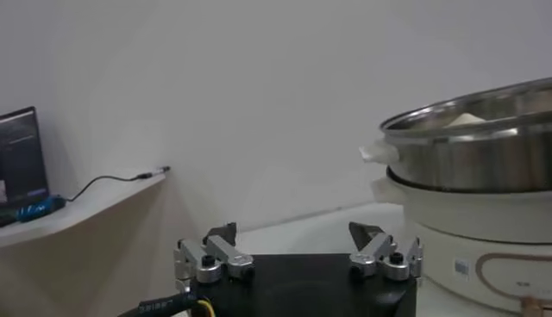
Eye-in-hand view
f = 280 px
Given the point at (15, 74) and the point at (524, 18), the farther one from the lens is the point at (15, 74).
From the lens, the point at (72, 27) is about 28.6 inches away.
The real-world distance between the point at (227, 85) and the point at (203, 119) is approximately 4.2 inches.
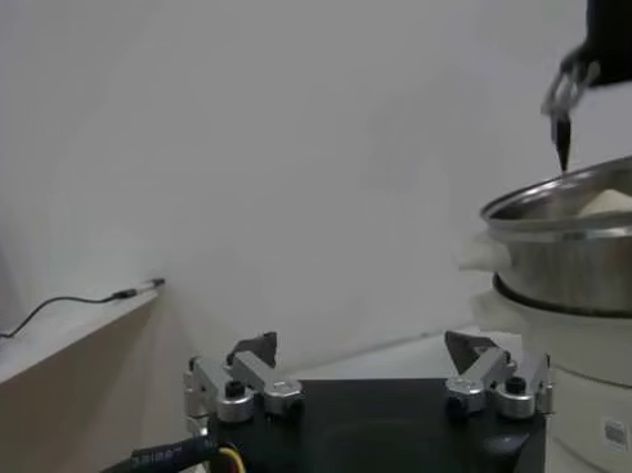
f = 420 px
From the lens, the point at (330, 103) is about 26.6 inches away.
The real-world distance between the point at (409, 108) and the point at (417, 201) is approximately 5.7 inches.
